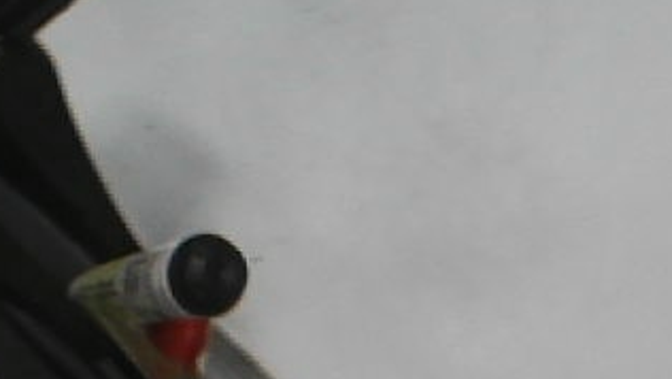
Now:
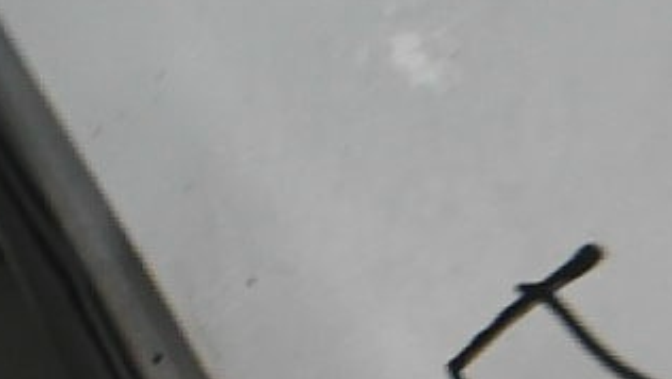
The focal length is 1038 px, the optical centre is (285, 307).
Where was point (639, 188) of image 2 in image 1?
[540, 85]
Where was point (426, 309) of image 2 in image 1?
[400, 228]
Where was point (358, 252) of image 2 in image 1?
[336, 203]
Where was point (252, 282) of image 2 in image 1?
[255, 256]
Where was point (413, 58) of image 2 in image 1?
[349, 49]
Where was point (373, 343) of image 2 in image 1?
[363, 268]
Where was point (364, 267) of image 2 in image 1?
[344, 213]
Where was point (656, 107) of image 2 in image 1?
[538, 25]
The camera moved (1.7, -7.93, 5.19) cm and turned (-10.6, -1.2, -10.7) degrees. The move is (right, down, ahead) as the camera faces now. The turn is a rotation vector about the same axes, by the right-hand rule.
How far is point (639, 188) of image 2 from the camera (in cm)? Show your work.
Match in image 1: (540, 85)
Lens distortion: small
Corrected for the turn = (540, 85) rotated by (10.6, 1.2, 10.7) degrees = (636, -69)
Parallax in y = -69 - 188 = -257 px
Pixels from centre = -69 - 307 = -376 px
Depth = (focal length × move down - pixels from centre × move ahead) / parallax = (1038 × (-7.93) - (-376) × 5.19) / (-257) = (-8231.34 - (-1951.44)) / (-257) = -6279.9 / (-257) = 24.4 cm
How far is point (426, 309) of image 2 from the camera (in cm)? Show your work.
Match in image 1: (400, 228)
Lens distortion: small
Corrected for the turn = (400, 228) rotated by (10.6, 1.2, 10.7) degrees = (457, 56)
Parallax in y = 56 - 309 = -253 px
Pixels from centre = 56 - 307 = -251 px
Depth = (focal length × move down - pixels from centre × move ahead) / parallax = (1038 × (-7.93) - (-251) × 5.19) / (-253) = (-8231.34 - (-1302.69)) / (-253) = -6928.65 / (-253) = 27.4 cm
